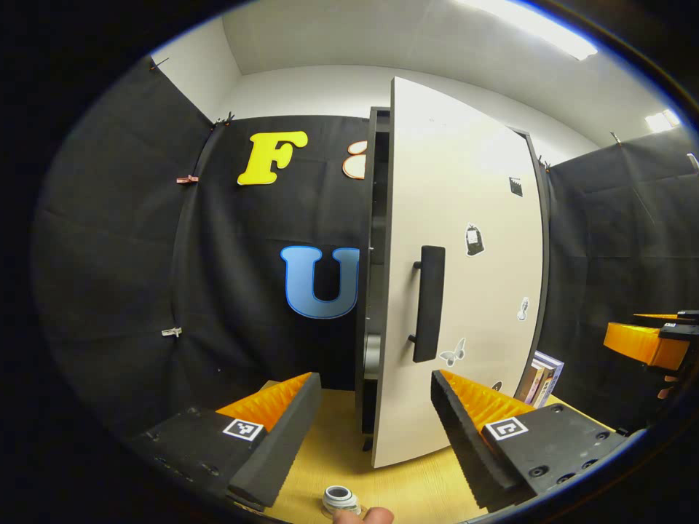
Operator: How far from the camera would you say point 234,162 is?
Options: 0.51 meters | 0.87 meters
Robot: 0.87 meters
Operator: For my depth test, please say which of point 341,257 and point 338,422 is the farther object.
Options: point 338,422 | point 341,257
Robot: point 341,257
Operator: What is the distance between the camera and point 217,126?
Options: 0.46 meters | 0.88 meters
Robot: 0.88 meters
Operator: Let me know the depth of point 557,354.
Options: 0.82 meters | 1.16 meters
Robot: 0.82 meters
Operator: So is point 352,170 further from the camera than 2 meters, would you say?
Options: Yes | No
Robot: No
Operator: Estimate the camera's range to point 207,249.
Options: 1.48 meters | 0.84 meters
Robot: 0.84 meters
